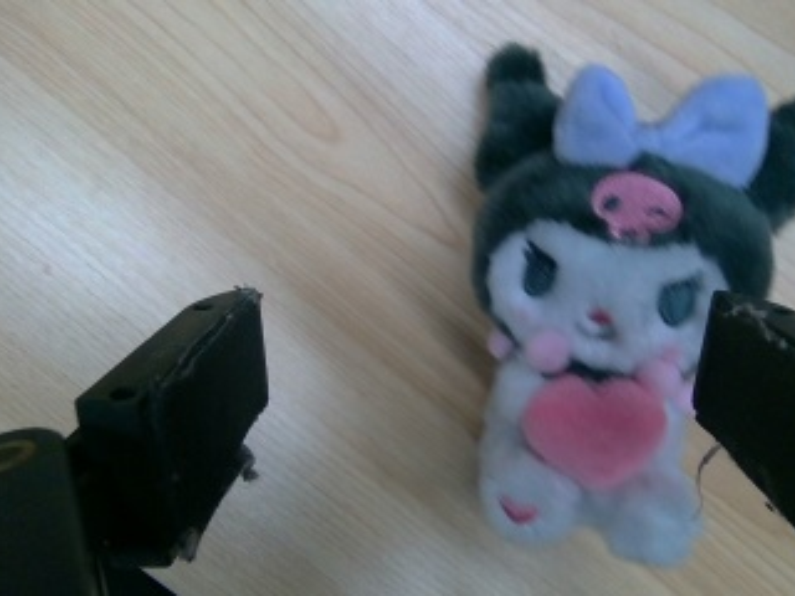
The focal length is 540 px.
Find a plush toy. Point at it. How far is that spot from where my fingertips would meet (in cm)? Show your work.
Where the fingertips would meet: pixel (476, 329), depth ≈ 11.2 cm
Plush toy: pixel (634, 212), depth ≈ 12.3 cm
Forward = object depth - fingertip depth = 12.3 - 11.2 = 1.1 cm
Right of the fingertips ≈ 3.7 cm
Down from the fingertips ≈ -2.6 cm
Straight-line distance = √(forward² + right² + down²) = √(1.1² + 3.7² + (-2.6)²) = 4.7 cm
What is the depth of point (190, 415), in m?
0.071
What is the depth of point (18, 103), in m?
0.153
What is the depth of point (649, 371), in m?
0.125
